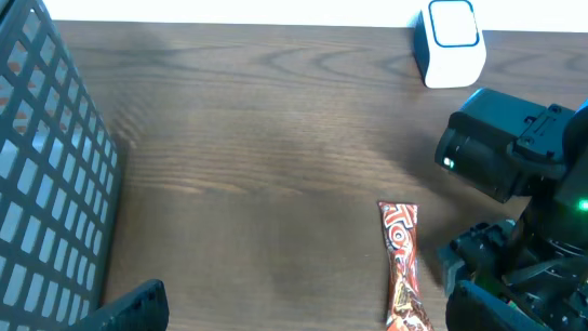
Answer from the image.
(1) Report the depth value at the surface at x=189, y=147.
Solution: 50.1 centimeters
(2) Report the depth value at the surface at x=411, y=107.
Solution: 54.0 centimeters
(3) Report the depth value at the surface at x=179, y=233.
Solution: 43.4 centimeters
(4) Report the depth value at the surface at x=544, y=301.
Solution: 25.1 centimeters
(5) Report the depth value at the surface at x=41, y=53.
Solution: 28.8 centimeters
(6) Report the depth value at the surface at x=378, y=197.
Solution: 45.7 centimeters
